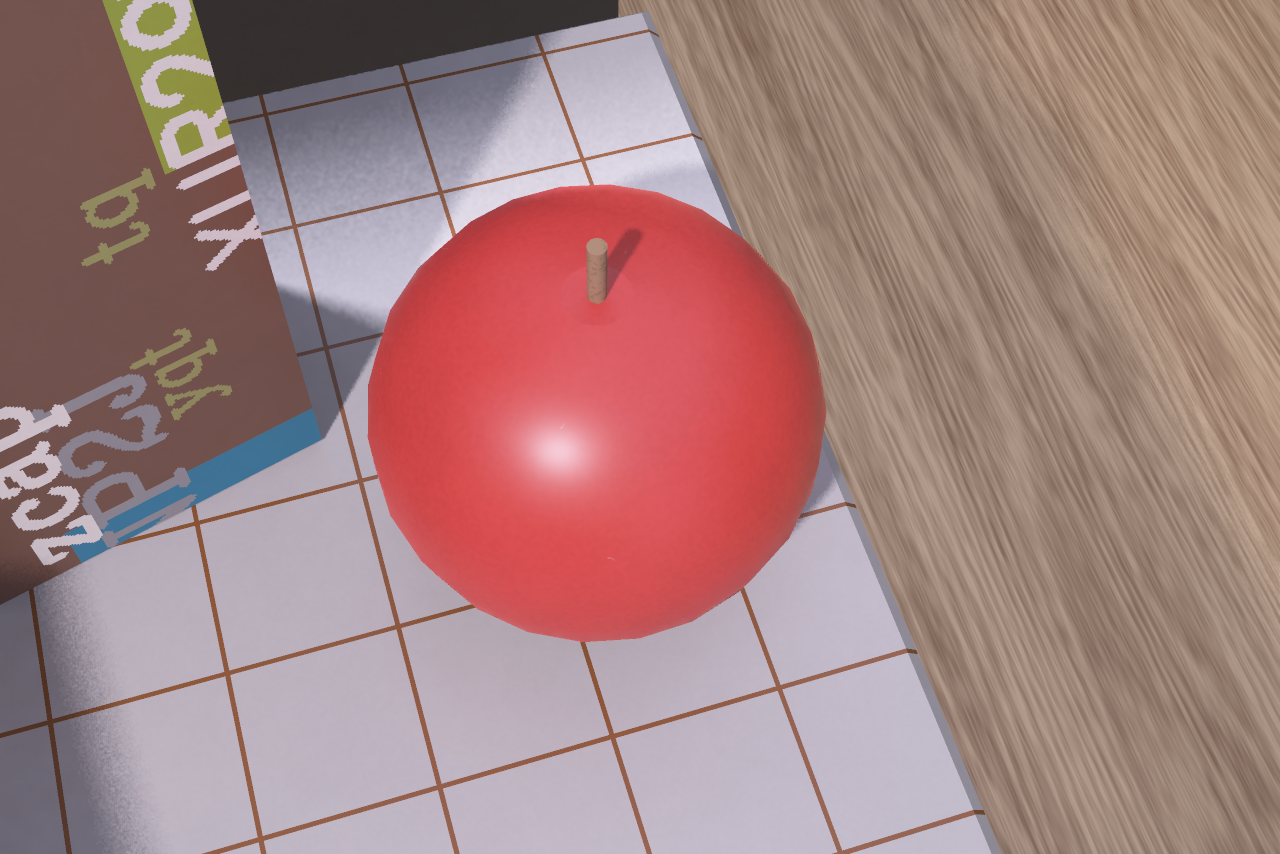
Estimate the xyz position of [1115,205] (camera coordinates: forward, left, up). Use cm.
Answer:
(138.1, -39.5, 18.4)

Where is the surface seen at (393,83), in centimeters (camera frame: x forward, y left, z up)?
(29.7, 4.4, 6.1)

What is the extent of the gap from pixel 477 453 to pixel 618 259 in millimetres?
30

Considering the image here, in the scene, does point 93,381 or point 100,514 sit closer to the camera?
point 93,381

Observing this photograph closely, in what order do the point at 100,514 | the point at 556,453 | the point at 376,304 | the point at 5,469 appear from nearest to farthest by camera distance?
1. the point at 556,453
2. the point at 5,469
3. the point at 100,514
4. the point at 376,304

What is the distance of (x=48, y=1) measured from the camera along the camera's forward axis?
0.545 feet

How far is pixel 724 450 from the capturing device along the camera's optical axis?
0.205 metres

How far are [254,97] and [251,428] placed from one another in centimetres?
7.7

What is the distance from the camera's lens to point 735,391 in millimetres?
205

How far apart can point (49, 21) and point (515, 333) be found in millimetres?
64

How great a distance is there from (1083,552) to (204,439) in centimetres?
105.9

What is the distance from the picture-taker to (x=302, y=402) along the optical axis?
248mm

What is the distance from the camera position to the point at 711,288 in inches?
8.24

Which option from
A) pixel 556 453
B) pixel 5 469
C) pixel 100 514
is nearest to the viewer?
pixel 556 453

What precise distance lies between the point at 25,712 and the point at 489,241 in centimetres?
9.7

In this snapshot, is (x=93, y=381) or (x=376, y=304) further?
(x=376, y=304)

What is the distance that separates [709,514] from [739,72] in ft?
4.199

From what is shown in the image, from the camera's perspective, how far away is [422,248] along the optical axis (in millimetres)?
279

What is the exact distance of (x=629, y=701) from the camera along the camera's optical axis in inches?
9.46

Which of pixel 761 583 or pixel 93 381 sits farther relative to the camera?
pixel 761 583

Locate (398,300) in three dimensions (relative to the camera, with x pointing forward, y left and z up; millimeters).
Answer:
(223, 32, 17)

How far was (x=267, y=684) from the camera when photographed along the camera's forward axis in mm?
240

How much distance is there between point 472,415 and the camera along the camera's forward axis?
0.667 ft
